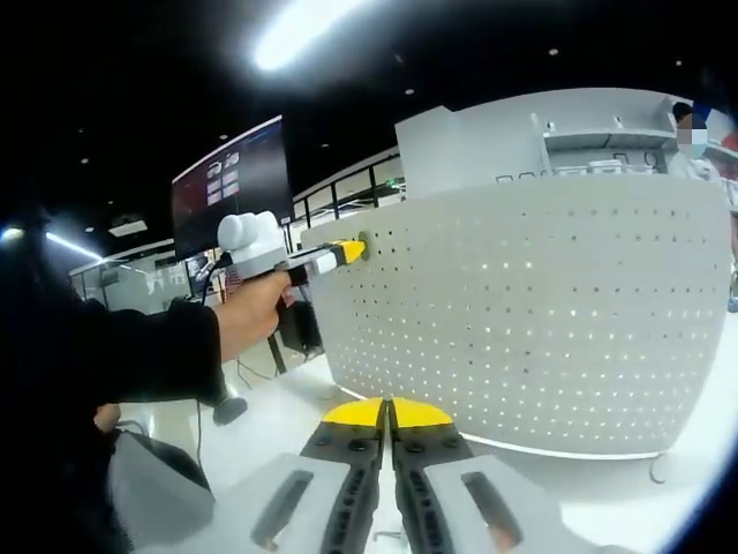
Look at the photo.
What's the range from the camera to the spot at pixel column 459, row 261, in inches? 10.9 inches
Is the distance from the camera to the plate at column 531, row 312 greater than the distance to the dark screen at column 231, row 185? no
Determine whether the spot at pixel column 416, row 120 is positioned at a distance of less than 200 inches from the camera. yes
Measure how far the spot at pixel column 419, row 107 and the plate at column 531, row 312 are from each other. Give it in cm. 308.9 centimeters
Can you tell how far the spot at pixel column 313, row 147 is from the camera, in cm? 316.8 centimeters
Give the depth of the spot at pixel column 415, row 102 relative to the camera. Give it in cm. 227.8 centimeters
